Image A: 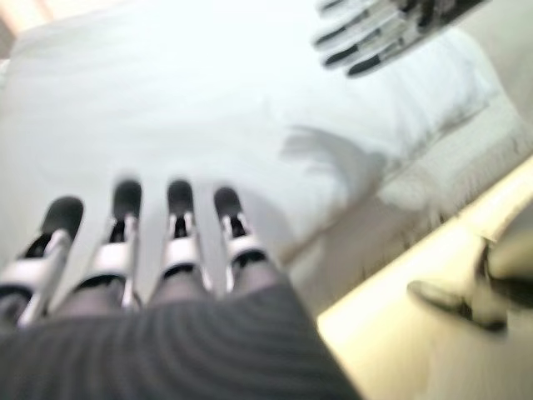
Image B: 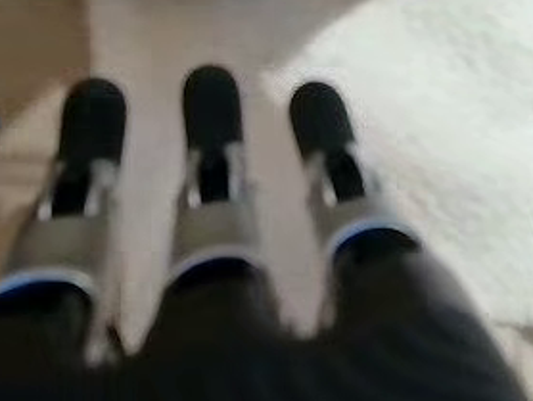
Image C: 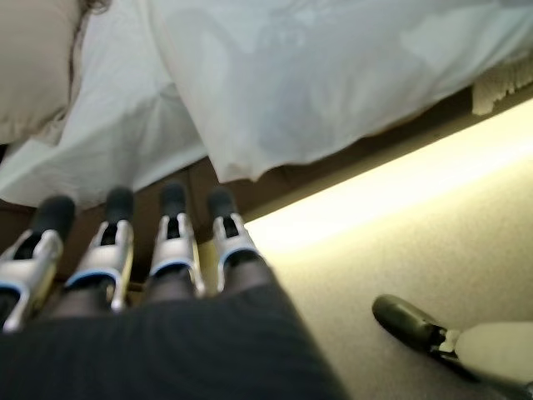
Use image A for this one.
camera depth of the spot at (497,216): 342mm
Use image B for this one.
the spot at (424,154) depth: 237mm
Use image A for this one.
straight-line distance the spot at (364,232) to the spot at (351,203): 45mm
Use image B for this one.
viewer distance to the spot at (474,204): 239mm
